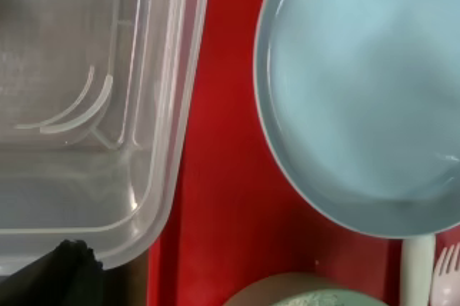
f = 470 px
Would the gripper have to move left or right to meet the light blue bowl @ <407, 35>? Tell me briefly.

Right.

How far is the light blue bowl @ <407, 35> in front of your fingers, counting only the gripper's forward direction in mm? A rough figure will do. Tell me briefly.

173 millimetres more.

